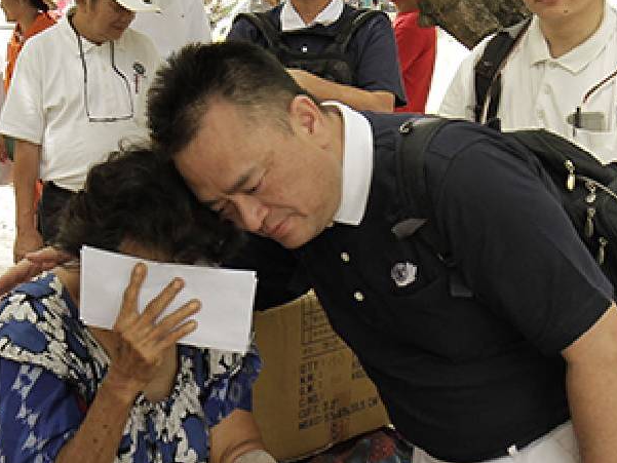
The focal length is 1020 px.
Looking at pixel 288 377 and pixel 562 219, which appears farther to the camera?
pixel 288 377

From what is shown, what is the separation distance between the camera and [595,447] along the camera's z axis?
1763 mm

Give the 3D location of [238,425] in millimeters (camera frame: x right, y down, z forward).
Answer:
(-160, 446, 2341)

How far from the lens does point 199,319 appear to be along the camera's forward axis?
193cm

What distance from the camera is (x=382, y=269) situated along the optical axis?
1813 millimetres

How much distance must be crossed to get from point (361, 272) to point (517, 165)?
351 millimetres

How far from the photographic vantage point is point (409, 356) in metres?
1.92

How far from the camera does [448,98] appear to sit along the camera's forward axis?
2918 millimetres

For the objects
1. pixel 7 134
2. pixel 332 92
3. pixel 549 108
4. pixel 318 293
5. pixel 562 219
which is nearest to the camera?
pixel 562 219

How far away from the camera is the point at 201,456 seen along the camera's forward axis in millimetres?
2251

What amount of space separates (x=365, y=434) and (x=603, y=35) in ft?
4.60

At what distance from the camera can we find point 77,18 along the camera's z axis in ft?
12.0

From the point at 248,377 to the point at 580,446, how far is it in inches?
31.8

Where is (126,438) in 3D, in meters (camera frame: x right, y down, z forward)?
(-0.38, 0.43, 2.13)

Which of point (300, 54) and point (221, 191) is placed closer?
point (221, 191)

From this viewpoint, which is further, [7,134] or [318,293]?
[7,134]

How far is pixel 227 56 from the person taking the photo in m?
1.68

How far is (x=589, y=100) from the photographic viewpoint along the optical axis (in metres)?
2.54

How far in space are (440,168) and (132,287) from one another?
24.4 inches

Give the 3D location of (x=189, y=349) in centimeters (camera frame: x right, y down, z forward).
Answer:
(-26, 26, 220)

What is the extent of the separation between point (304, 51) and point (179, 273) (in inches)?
62.9

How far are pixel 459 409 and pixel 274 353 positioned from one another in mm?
1089

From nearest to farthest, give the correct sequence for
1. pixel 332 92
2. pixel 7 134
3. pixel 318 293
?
pixel 318 293 → pixel 332 92 → pixel 7 134
